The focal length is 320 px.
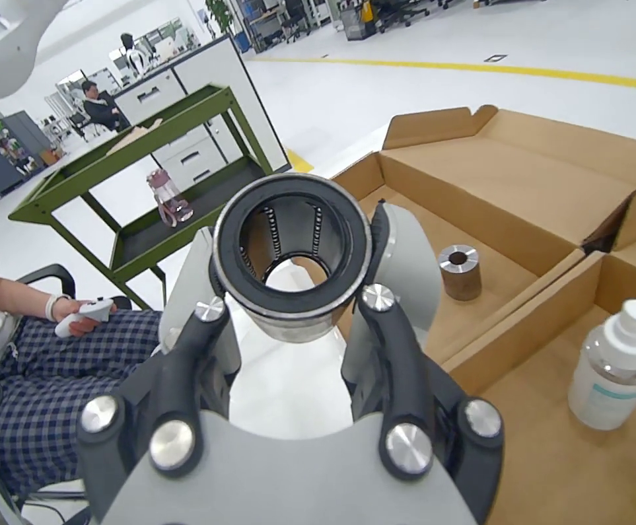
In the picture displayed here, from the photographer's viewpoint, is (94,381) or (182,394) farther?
(94,381)

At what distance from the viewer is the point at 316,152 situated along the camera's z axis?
7.095ft

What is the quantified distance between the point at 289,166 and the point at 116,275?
1408mm

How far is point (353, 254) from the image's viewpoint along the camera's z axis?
0.105 meters

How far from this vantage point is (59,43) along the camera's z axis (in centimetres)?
480.5

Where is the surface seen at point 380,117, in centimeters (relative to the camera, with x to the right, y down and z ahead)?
(43.3, -102.8, 217.2)

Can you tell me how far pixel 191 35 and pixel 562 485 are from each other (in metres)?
7.233

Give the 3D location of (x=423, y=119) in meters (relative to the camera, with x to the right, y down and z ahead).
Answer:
(0.169, -0.234, 0.499)

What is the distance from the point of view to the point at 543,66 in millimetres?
1820

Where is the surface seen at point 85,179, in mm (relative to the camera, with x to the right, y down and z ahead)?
(-664, -232, 829)

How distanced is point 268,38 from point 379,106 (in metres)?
4.739

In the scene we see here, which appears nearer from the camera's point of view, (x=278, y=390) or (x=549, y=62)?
(x=278, y=390)

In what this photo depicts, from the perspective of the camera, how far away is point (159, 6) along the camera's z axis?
5.135 m

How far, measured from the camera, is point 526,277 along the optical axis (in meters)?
0.339

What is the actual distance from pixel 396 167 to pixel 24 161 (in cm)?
684.7

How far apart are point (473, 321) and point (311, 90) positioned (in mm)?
3520

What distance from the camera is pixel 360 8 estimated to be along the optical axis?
12.749 feet

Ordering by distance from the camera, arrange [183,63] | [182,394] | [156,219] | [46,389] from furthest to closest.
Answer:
1. [183,63]
2. [156,219]
3. [46,389]
4. [182,394]

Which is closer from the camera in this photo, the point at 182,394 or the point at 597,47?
the point at 182,394

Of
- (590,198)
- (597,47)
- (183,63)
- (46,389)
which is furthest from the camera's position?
(597,47)

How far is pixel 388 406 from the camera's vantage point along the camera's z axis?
69 millimetres

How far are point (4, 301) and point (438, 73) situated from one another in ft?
9.257

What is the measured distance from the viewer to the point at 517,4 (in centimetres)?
282.9
